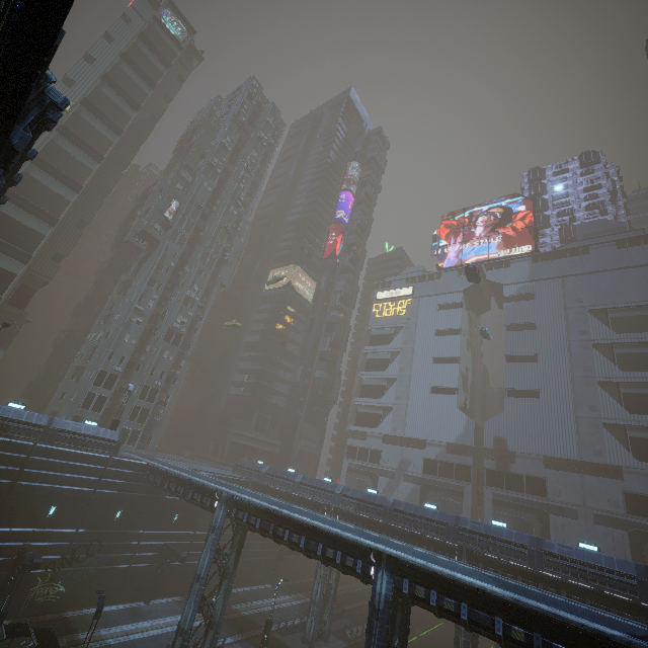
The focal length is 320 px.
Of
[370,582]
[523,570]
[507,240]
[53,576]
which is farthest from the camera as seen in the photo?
[507,240]

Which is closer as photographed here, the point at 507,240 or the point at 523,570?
the point at 523,570

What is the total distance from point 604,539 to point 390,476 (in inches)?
1147

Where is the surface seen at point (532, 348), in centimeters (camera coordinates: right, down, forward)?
(3484, 415, 5425)

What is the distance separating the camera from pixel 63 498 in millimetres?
27500

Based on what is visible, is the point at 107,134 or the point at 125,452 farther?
the point at 107,134

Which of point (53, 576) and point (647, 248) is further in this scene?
point (647, 248)

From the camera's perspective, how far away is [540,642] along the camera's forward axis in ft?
40.5

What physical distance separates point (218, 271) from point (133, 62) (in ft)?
115

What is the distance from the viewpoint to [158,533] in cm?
3306

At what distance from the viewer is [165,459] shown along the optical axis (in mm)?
41000

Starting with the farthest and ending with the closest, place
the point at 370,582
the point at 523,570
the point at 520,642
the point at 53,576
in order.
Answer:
the point at 53,576
the point at 523,570
the point at 370,582
the point at 520,642

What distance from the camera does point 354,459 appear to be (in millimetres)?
63719

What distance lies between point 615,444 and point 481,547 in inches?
1223

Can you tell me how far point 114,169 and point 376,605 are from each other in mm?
62777

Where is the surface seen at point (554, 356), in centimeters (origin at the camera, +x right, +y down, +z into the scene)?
(3686, 527, 5184)

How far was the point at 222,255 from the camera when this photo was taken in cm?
6078

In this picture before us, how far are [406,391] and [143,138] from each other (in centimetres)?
6545

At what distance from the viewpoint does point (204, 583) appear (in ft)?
73.8

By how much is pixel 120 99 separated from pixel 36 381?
45.7m

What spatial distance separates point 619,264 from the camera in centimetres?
5253

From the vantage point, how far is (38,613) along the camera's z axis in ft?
84.5

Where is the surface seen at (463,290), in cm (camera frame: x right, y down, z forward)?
(2879, -701, 6700)
